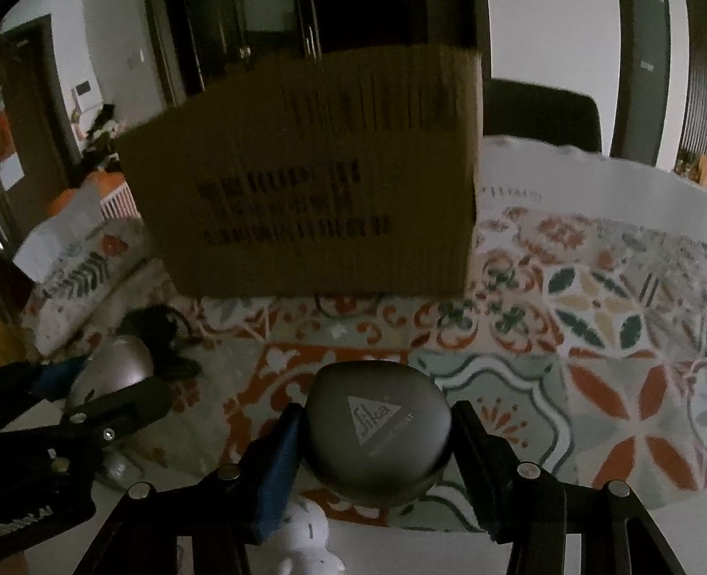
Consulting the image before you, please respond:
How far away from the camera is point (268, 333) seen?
0.209 m

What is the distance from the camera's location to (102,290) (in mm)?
278

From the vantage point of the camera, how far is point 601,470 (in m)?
0.103

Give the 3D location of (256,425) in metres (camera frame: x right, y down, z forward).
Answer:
(-0.054, 0.073, 0.158)

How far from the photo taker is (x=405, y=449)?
0.277ft

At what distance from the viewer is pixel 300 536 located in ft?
0.313

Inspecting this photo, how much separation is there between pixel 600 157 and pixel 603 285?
1.381ft

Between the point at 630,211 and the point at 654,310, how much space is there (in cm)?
19.2

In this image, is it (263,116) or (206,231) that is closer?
(263,116)

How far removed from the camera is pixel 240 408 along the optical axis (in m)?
0.168

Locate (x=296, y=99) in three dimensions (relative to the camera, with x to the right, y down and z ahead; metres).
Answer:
(-0.029, -0.092, 0.137)

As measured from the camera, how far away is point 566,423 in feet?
0.418

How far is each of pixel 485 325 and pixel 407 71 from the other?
0.490ft

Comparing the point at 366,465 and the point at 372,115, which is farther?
the point at 372,115

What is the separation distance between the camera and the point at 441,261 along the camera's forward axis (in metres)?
0.186

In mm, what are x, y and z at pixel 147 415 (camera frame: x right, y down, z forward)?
(-85, 48, 104)

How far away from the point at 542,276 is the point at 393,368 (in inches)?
6.59

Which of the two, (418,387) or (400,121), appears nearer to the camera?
(418,387)

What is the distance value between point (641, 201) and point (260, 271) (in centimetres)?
47.6

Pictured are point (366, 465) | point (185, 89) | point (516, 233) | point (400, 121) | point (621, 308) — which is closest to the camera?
point (366, 465)

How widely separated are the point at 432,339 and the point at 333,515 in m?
0.112

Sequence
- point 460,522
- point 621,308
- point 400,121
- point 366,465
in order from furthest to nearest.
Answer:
point 621,308 > point 400,121 > point 460,522 > point 366,465

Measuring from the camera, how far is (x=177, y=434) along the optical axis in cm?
15.8
